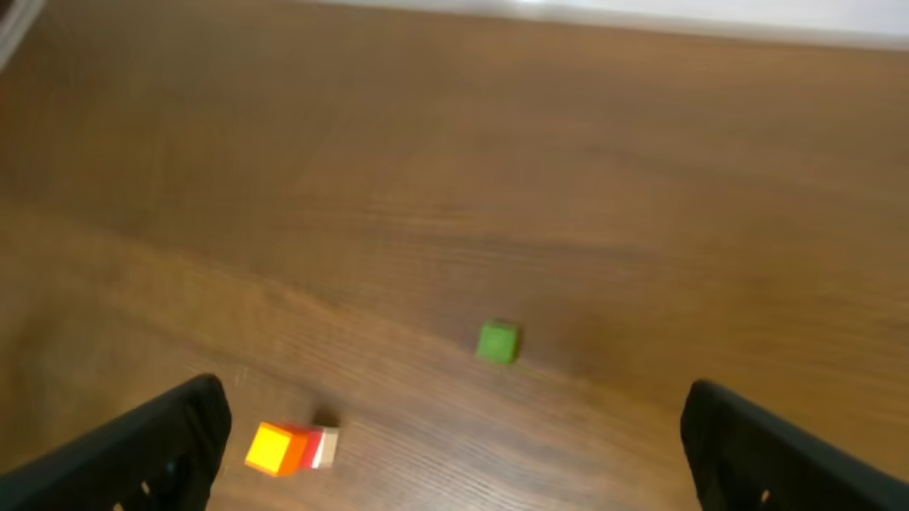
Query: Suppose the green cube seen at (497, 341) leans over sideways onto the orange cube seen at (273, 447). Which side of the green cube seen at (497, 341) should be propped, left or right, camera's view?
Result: Left.
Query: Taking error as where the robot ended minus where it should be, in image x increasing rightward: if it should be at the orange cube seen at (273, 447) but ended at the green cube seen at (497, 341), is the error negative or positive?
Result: Positive.
